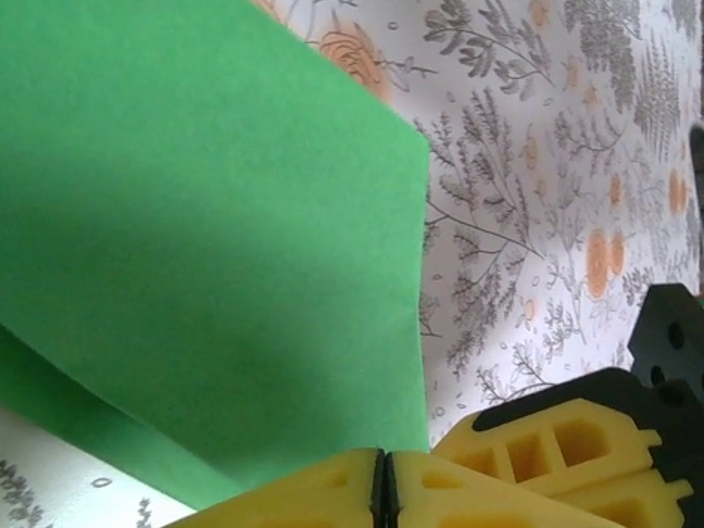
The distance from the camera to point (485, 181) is 21 cm.
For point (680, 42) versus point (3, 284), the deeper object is point (680, 42).
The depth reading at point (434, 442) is 19 cm.
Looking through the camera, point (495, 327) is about 22 cm away.
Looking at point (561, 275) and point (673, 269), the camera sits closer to point (561, 275).
